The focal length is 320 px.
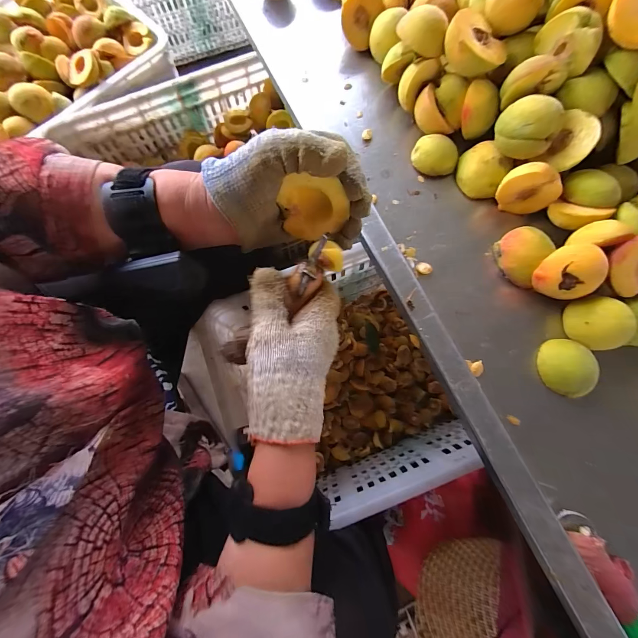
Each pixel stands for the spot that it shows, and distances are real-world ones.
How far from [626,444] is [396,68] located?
0.499m

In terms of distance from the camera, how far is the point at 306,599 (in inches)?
7.66

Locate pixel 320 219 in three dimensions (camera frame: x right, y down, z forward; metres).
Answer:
(0.002, -0.078, 0.250)

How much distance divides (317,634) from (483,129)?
500 millimetres

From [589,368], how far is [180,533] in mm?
396

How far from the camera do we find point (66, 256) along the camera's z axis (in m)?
0.248

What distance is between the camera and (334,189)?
23.1cm

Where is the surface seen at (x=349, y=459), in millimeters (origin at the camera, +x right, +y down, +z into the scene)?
(62, 286, 652)

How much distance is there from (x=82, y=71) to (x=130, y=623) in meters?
0.841

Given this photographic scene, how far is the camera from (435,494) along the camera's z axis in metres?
0.514

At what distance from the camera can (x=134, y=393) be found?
0.780 ft

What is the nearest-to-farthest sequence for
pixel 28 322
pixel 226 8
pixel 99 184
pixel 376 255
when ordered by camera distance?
pixel 28 322
pixel 99 184
pixel 376 255
pixel 226 8

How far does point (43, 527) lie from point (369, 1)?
62.0 centimetres

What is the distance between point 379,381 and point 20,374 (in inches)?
22.30

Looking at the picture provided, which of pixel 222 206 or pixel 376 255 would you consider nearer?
pixel 222 206

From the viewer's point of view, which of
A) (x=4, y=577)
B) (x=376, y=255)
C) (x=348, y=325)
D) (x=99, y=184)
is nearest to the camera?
(x=4, y=577)

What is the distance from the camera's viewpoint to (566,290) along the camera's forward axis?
0.324 meters

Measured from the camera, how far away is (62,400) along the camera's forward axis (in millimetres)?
184

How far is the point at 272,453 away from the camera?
0.651 ft

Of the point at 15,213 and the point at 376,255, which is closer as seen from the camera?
the point at 15,213

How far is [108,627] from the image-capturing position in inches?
7.08

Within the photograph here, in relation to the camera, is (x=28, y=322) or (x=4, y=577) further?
(x=28, y=322)

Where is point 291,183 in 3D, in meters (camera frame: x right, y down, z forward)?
(-0.020, -0.097, 0.229)
